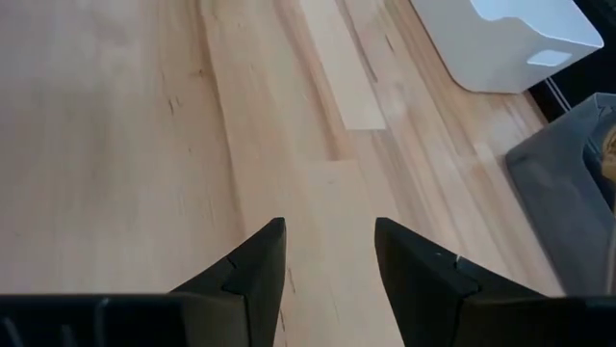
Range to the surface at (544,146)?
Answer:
Around 0.267 m
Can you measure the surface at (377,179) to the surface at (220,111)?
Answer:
Around 0.122 m
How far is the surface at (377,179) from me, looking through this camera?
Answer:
Around 0.235 m
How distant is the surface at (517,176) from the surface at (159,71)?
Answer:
Around 0.311 m
